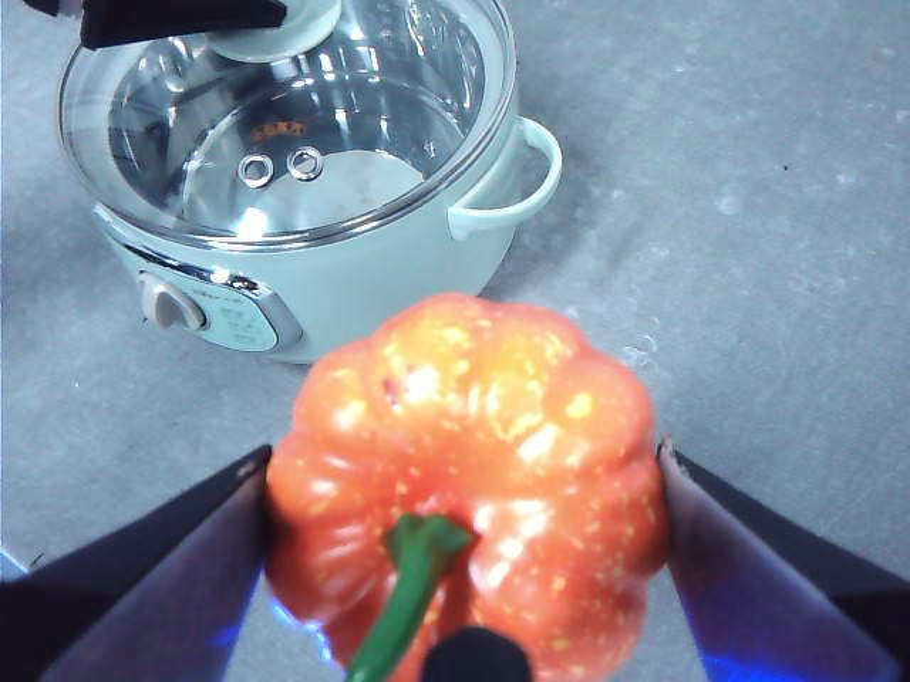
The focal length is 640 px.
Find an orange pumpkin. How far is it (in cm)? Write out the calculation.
Location: (469, 471)
Opposite edges: (268, 488), (660, 488)
Apparent size = 660 - 268 = 392 px
Actual size ≈ 6.5 cm
Depth = focal length × actual size / apparent size = 640 × 6.5 / 392 = 10.6 cm
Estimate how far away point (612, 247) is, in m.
0.446
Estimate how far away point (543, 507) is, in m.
0.098
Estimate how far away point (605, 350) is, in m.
0.409
